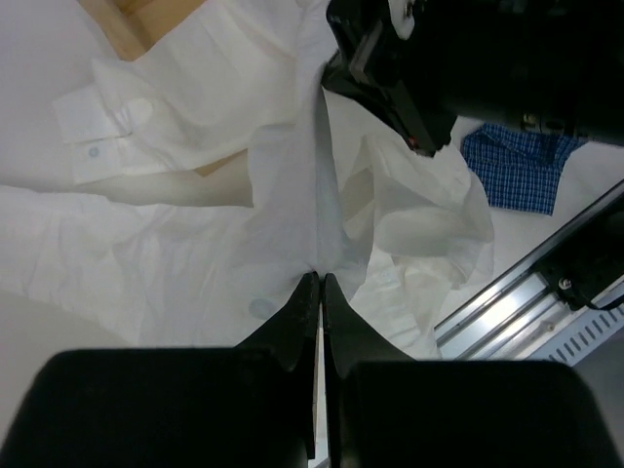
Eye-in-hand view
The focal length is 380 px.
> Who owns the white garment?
The photo doesn't show who owns it.
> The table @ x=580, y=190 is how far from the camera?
17.7 inches.
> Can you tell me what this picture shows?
A dark gripper points down at a crumpled white cloth on a pale surface, with another dark robotic arm reaching in, a piece of dark blue fabric and some metal framing nearby.
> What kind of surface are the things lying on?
They are lying on a pale, whitish surface that looks like a tabletop.
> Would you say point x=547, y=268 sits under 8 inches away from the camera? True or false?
False.
